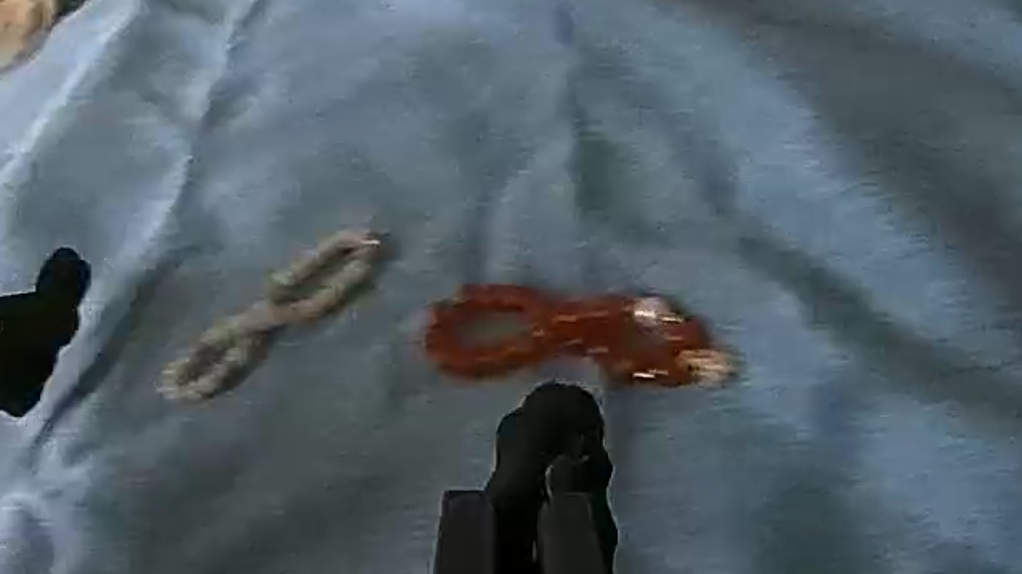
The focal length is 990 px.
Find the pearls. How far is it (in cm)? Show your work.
Position in the image: (276, 313)
Edge pixels: (168, 392), (381, 240)
Size in the image = sqrt((381 - 168)^2 + (392 - 240)^2) = 262 px
Real size: about 7.8 cm
Depth = focal length * real size / size in the image = 990 * 7.8 / 262 = 29.5 cm
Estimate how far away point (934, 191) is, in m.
0.201
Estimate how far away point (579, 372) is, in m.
0.223
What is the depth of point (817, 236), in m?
0.210
